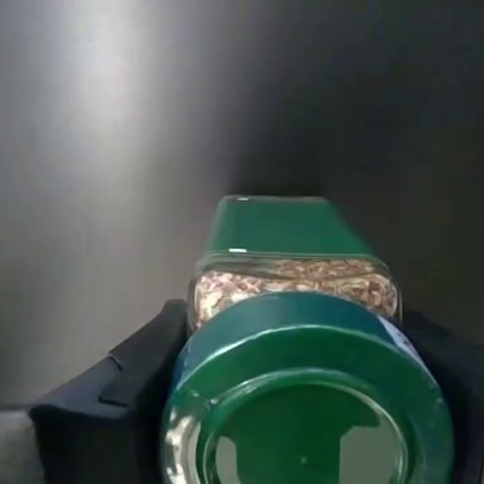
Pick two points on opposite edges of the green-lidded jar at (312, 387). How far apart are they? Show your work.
Real size ~ 3.9 cm
Opposite edges: (174, 387), (438, 387)
Apparent size = 438 - 174 = 264 px
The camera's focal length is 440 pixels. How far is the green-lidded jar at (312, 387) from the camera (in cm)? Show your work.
Distance = focal length * real size / apparent size = 440 * 3.9 / 264 = 6.5 cm
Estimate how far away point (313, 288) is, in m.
0.083
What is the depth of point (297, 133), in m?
0.168
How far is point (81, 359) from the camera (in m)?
0.204
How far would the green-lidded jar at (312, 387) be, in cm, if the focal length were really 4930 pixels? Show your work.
Distance = focal length * real size / apparent size = 4930 * 3.9 / 264 = 72.8 cm
